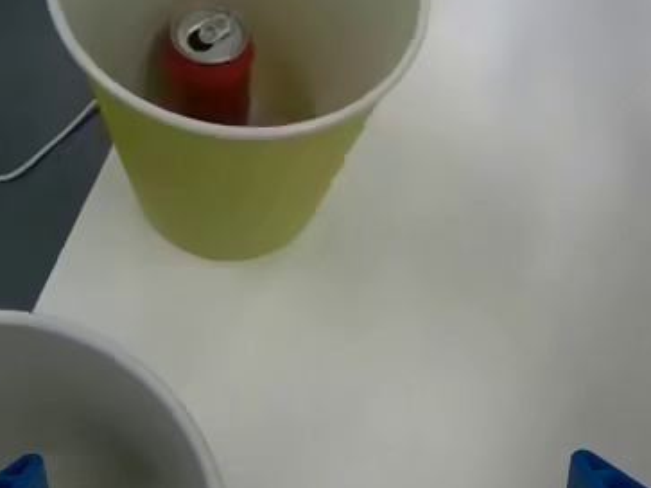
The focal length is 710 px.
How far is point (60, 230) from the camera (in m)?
1.338
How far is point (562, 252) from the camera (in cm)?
62.3
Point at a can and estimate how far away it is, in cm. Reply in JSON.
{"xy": [207, 63], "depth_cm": 46.3}
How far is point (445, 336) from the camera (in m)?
0.577
